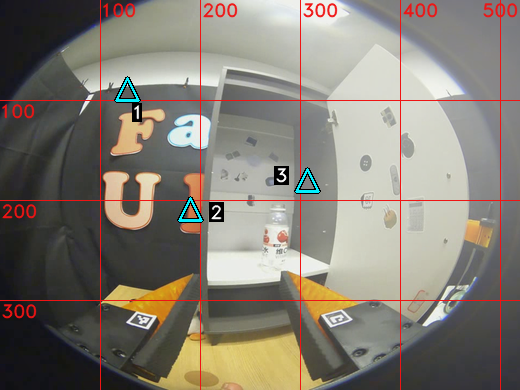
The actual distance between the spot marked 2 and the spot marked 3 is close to 0.563 metres.
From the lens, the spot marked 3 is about 0.662 metres away.
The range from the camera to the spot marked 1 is 0.682 metres.
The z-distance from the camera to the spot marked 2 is 0.795 metres.
